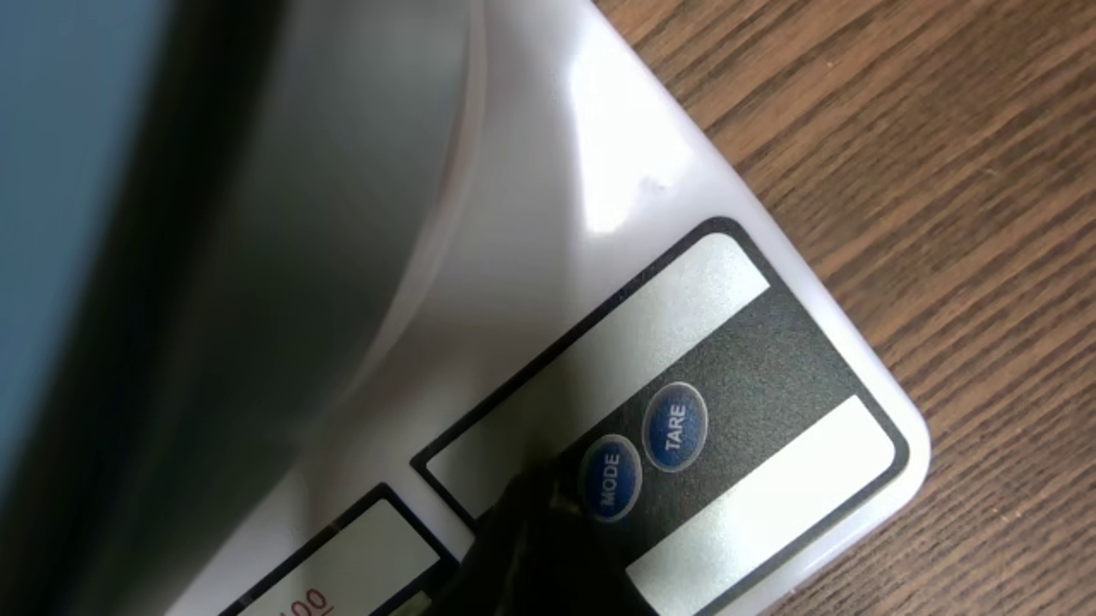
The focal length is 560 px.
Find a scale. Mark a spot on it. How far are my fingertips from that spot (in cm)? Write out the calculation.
Where the fingertips would meet: at (545, 506), depth: about 9.5 cm
Scale: at (619, 339), depth: about 9.2 cm
Forward = object depth - fingertip depth = 9.2 - 9.5 = -0.3 cm
Right of the fingertips: about 1.2 cm
Down from the fingertips: about -2.9 cm
Distance = sqrt(forward^2 + right^2 + down^2) = sqrt((-0.3)^2 + 1.2^2 + (-2.9)^2) = 3.2 cm
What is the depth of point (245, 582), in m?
0.098
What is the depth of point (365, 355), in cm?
9.4
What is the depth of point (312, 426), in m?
0.096
